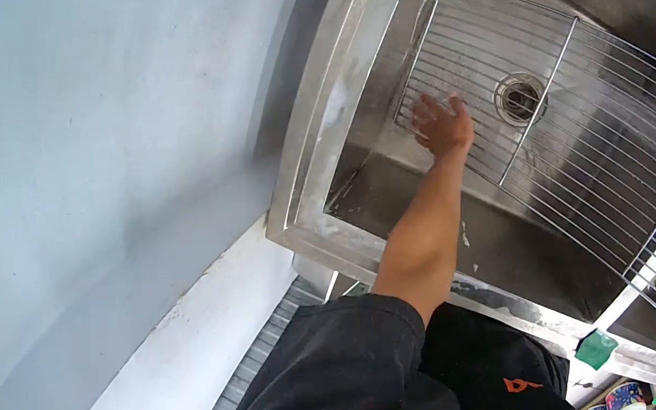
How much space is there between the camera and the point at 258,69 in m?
0.47

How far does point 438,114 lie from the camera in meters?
0.57

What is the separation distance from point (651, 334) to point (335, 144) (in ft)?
2.66

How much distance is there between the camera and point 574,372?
4.710 ft

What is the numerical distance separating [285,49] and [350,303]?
426mm

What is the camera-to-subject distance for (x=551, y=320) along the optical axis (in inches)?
17.02

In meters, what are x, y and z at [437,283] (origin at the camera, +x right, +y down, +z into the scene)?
(0.109, 0.079, 0.314)

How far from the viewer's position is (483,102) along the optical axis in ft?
1.91

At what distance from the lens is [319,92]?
1.302 ft

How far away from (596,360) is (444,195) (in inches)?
18.21

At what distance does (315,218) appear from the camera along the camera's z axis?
49.3 centimetres

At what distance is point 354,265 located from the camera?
1.616ft

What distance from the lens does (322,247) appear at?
0.50 metres

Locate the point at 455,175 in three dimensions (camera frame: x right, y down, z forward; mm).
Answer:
(180, -43, 443)

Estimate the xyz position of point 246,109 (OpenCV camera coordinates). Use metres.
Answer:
(-0.135, -0.150, 0.503)
